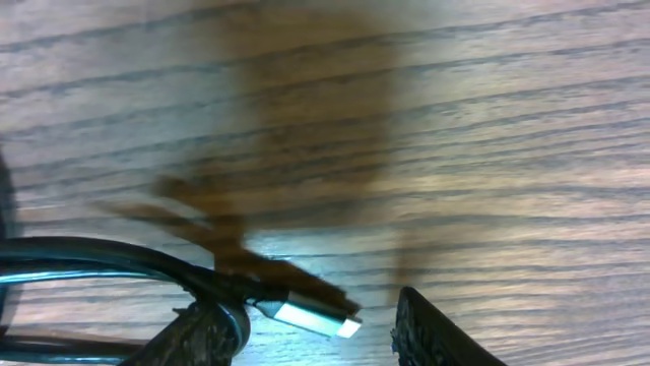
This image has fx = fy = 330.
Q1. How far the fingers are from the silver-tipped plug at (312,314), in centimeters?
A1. Close to 0.5cm.

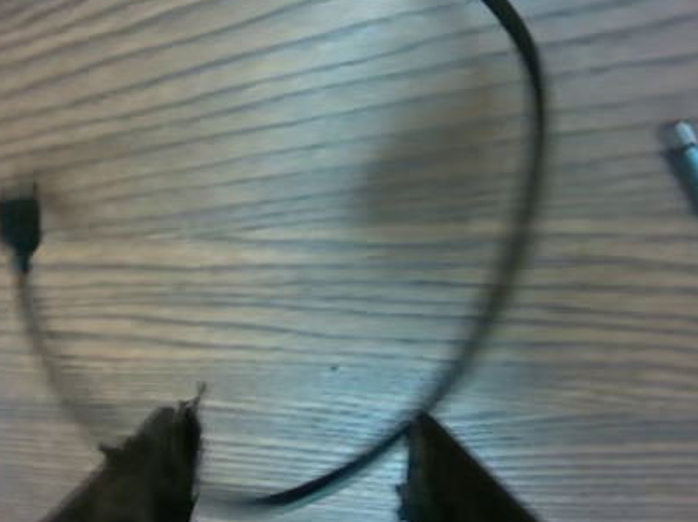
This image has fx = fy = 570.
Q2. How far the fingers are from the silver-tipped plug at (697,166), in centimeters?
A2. Close to 14.2cm.

